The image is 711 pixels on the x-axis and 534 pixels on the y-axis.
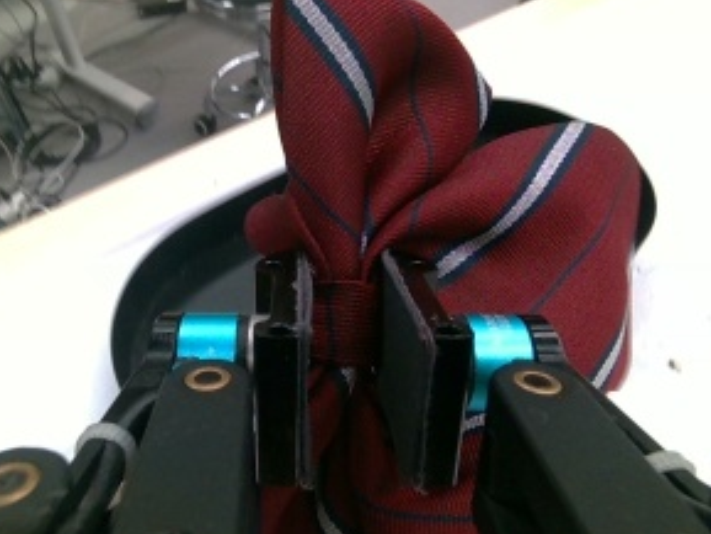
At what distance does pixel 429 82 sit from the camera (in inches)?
3.91

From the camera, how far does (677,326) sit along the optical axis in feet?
0.913

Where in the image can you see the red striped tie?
(458, 207)

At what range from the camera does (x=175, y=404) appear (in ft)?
0.205

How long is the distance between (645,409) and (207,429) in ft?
0.791

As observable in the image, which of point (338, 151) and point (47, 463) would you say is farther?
point (338, 151)

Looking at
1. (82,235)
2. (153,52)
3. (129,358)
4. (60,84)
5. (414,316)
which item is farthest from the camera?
(153,52)

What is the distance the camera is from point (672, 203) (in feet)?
1.102

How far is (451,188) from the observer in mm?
104

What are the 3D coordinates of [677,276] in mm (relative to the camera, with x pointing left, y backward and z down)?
(-166, -298, 5)

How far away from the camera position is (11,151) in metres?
1.345

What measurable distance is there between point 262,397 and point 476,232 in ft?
0.169

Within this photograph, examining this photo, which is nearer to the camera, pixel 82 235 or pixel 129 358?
pixel 129 358

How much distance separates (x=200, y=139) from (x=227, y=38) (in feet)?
1.908

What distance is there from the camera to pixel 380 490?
0.094 meters

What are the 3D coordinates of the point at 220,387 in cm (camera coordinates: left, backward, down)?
(1.7, -6.7, 1.5)

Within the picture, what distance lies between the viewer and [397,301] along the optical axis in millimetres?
91
